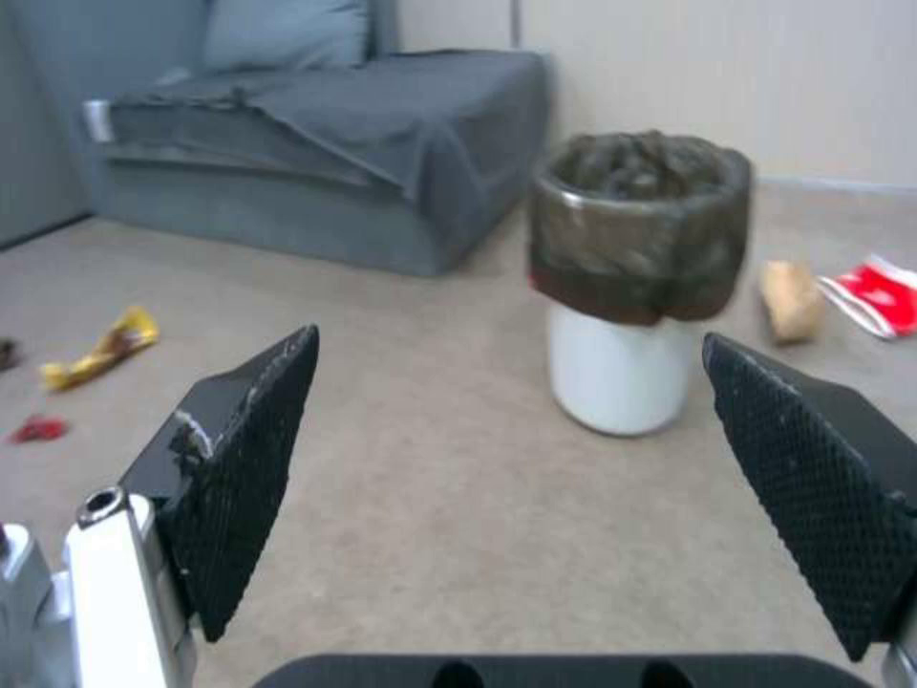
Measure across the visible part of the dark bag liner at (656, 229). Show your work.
True span ≈ 24.8 cm
Endpoints: (530, 217), (746, 238)
Span in the image = √((746 − 530)² + (238 − 217)²) = 217 px
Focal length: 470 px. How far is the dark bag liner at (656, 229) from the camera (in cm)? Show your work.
Distance = focal length × true span ÷ span in the image = 470 × 24.8 ÷ 217 = 53.7 cm
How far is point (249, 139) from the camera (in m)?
1.09
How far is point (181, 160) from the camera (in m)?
1.25
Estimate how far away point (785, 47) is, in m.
1.24
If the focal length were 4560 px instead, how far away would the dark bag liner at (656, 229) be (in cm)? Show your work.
Distance = focal length × true span ÷ span in the image = 4560 × 24.8 ÷ 217 = 521.1 cm
